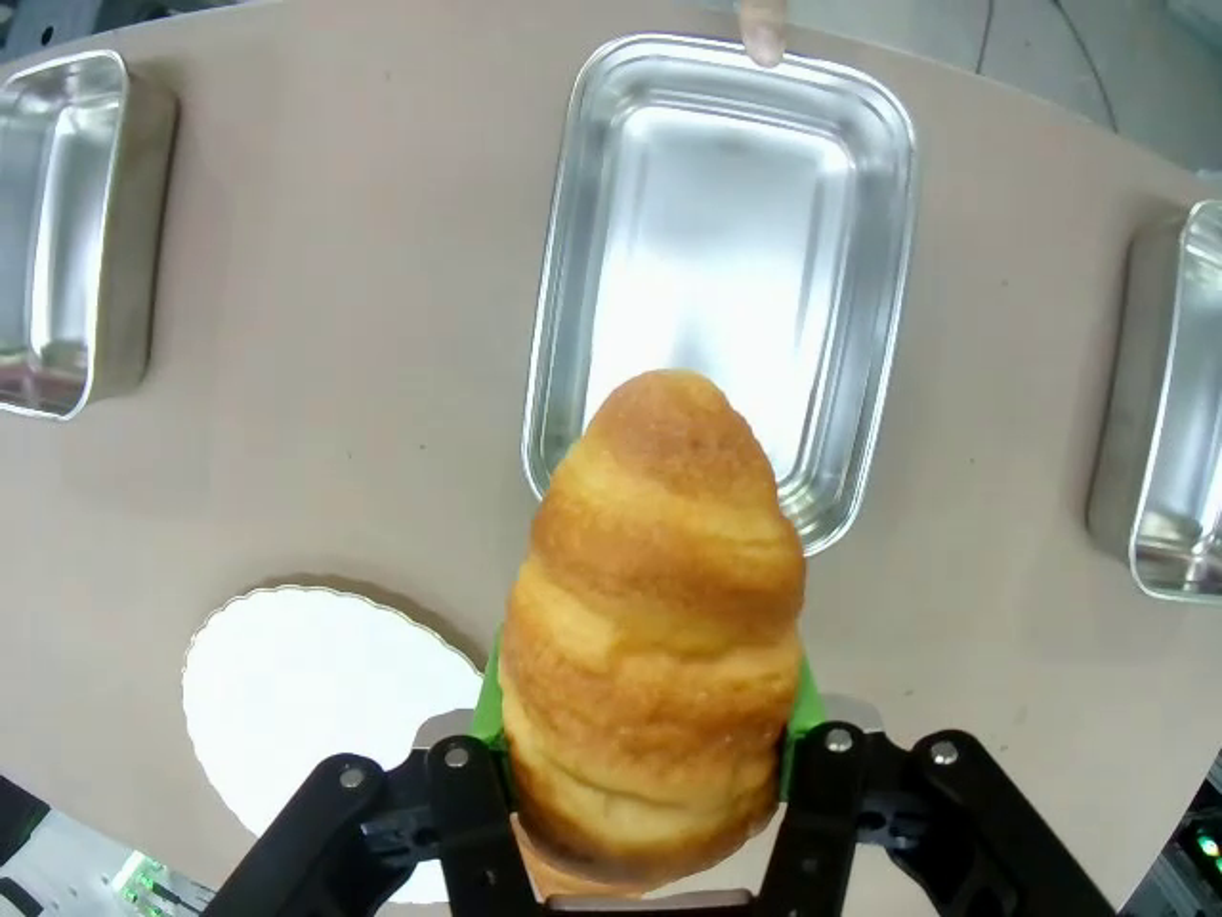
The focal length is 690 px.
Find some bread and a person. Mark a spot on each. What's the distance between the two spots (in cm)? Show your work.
Bread: at (655, 631), depth ≈ 9.9 cm
Person: at (762, 27), depth ≈ 19.7 cm
Difference in the image plane ≈ 18.2 cm
Depth difference = 19.7 - 9.9 = 9.8 cm
Total distance = √(difference in the image plane² + depth difference²) = √(18.2² + 9.8²) = 20.7 cm
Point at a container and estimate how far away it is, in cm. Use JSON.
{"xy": [716, 287], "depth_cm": 28.2}
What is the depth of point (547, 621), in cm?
10.2
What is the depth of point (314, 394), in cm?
30.6
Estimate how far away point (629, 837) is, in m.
0.10
